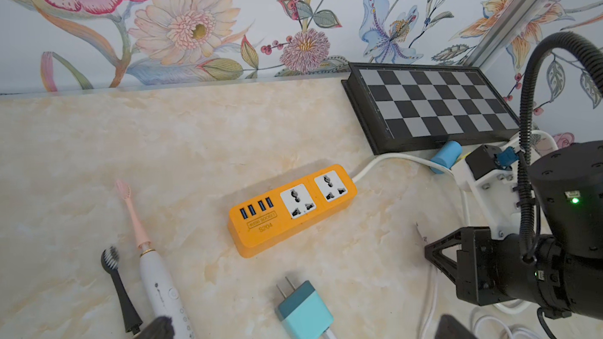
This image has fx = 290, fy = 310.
Question: A mislabeled point sits on the teal charger at pixel column 304, row 314 although it was supposed to mark the white electric toothbrush at pixel column 166, row 302. Is the mistake an offset to the right or left?
Answer: right

Question: Told to pick the object farther left in the photo, which should the robot choose: the teal charger at pixel column 304, row 314 or the white electric toothbrush at pixel column 166, row 302?
Answer: the white electric toothbrush

